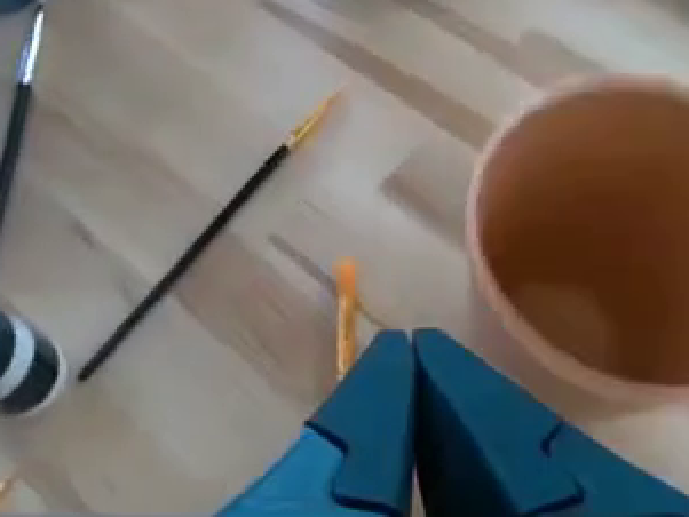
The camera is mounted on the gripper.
**Looking at this photo, what's the depth of the spot at pixel (252, 309) (centimeters)?**
About 30.4 cm.

**Let me know the depth of the spot at pixel (271, 378). Report lengths in centimeters.**
About 29.4 cm.

**Which is the more faraway one, the spot at pixel (181, 186) or the spot at pixel (509, 186)?**
The spot at pixel (181, 186).

